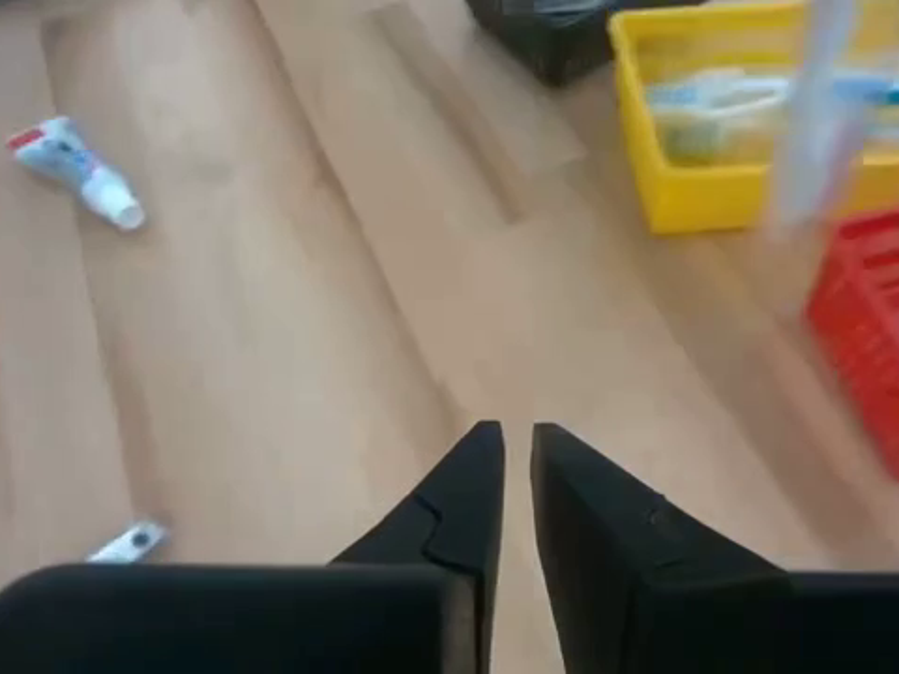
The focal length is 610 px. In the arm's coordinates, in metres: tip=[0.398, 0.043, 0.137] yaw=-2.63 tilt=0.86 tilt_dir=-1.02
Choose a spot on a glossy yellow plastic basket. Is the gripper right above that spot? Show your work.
Glossy yellow plastic basket: pixel (671, 43)
Spot straight below the gripper: (512, 567)
Offset right in the picture: about 0.092 m
Offset up in the picture: about 0.257 m
Picture right, in the arm's axes = (cos(yaw), sin(yaw)) = (cos(-2.63), sin(-2.63)) = (-0.872, -0.490)
Picture up, in the arm's axes = (-sin(yaw), cos(yaw)) = (0.490, -0.872)
Move = offset right * picture right + offset up * picture up = 0.092 * (-0.872, -0.490) + 0.257 * (0.490, -0.872) = (0.046, -0.269) m
Goal = tip + move = (0.398, 0.043) + (0.046, -0.269) = (0.444, -0.226) m
Length of the move = sqrt(0.046^2 + (-0.269)^2) = 0.273 m
Lined up (within 0.02 m)? 0.273 >= 0.02, so no
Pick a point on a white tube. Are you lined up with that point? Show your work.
White tube: pixel (51, 150)
Spot straight below the gripper: (512, 567)
Offset right in the picture: about -0.241 m
Offset up in the picture: about 0.209 m
Picture right, in the arm's axes = (cos(yaw), sin(yaw)) = (cos(-2.63), sin(-2.63)) = (-0.872, -0.490)
Picture up, in the arm's axes = (-sin(yaw), cos(yaw)) = (0.490, -0.872)
Move = offset right * picture right + offset up * picture up = -0.241 * (-0.872, -0.490) + 0.209 * (0.490, -0.872) = (0.313, -0.064) m
Goal = tip + move = (0.398, 0.043) + (0.313, -0.064) = (0.711, -0.021) m
Length of the move = sqrt(0.313^2 + (-0.064)^2) = 0.319 m
Lined up (within 0.02 m)? 0.319 >= 0.02, so no
